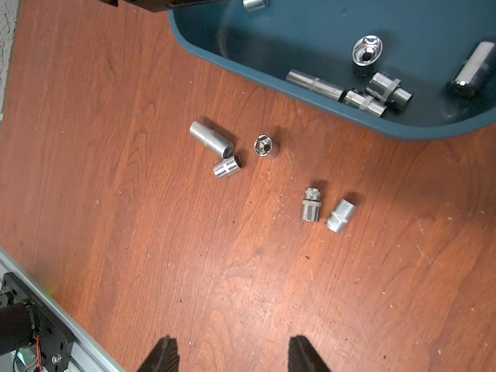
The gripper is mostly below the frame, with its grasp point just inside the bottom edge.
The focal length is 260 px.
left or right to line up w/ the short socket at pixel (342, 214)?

right

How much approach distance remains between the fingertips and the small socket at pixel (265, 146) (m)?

About 0.163 metres.

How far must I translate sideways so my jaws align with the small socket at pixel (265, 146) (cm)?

Around 2.3 centimetres right.

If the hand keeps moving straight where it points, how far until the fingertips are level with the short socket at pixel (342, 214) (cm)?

Approx. 11.3 centimetres.

